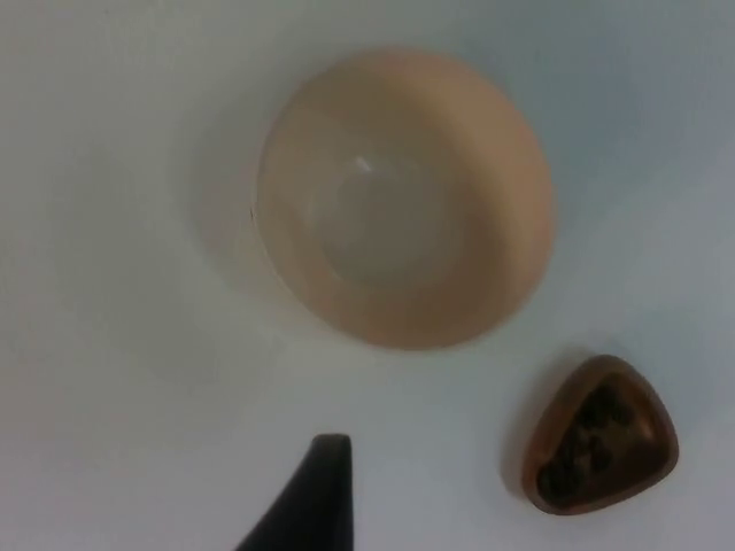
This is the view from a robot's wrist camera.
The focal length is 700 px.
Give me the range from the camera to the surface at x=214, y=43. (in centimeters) 38.0 cm
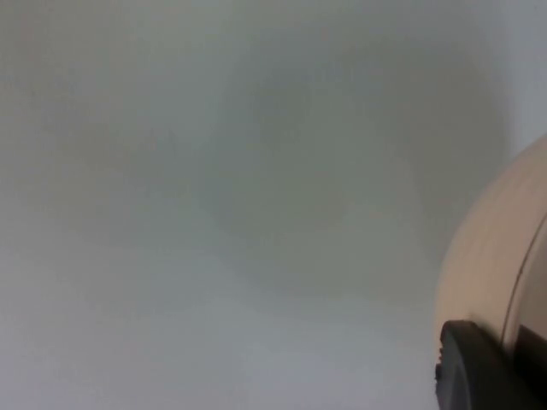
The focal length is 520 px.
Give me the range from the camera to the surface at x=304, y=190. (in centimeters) 23.1 cm
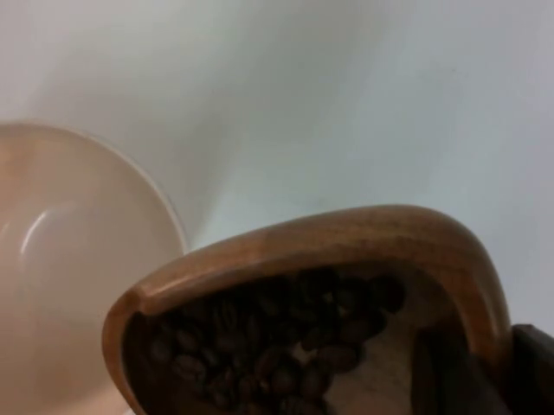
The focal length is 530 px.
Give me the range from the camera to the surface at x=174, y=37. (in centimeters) 35.5 cm
